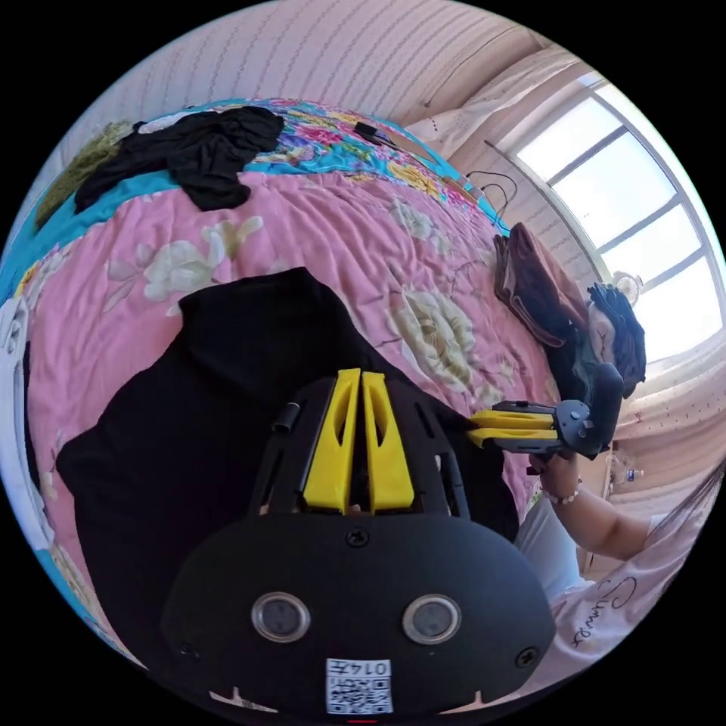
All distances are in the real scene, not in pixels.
| spatial distance the spot at (419, 239) to the spot at (462, 349) | 9.1 inches. |
| the spot at (419, 239) camera distance | 14.4 inches. |
| the spot at (277, 339)/the spot at (532, 495) farther from lens | The spot at (532, 495). |
| measured depth of the spot at (505, 234) | 28.1 inches. |
| farther from camera (the spot at (271, 316) vs the spot at (462, 349)) | The spot at (462, 349). |
| depth of the spot at (206, 426) | 5.8 inches. |
| distance between the spot at (277, 339) and the spot at (532, 495) | 22.5 inches. |
